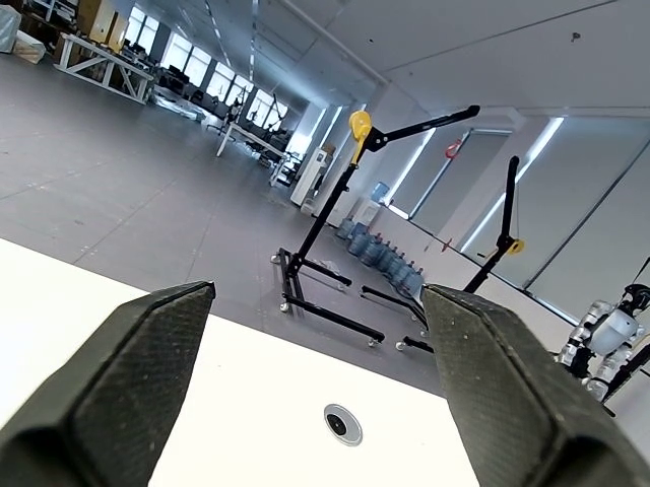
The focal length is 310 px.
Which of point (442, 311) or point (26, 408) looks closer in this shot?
point (26, 408)

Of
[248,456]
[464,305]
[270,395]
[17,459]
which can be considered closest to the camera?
[17,459]

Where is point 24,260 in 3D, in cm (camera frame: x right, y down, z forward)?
(-34.1, -0.7, 34.8)

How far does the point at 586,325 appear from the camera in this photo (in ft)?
5.593

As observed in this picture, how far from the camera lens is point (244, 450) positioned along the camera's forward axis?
11.59 inches

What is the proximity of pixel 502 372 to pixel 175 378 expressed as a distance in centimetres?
7.3

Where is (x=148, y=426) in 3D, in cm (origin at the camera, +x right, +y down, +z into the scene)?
(-3.6, 3.3, 6.4)

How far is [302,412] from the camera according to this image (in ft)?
1.237

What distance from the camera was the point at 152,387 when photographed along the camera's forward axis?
66 millimetres

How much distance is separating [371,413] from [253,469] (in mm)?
209

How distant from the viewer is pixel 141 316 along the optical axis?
67 millimetres

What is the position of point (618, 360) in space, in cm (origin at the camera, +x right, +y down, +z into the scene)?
(165.5, 53.5, 172.9)

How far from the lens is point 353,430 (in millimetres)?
397

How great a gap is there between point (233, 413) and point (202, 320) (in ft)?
0.913

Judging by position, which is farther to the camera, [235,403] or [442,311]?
[235,403]

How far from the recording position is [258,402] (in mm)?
355

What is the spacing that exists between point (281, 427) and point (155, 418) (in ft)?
1.025

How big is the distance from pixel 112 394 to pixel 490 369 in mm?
73

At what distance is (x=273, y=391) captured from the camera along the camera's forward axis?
382mm

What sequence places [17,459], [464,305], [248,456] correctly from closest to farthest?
[17,459]
[464,305]
[248,456]

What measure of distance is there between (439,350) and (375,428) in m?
0.391

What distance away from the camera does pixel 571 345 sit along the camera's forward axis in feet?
5.720

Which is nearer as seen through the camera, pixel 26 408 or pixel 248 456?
pixel 26 408
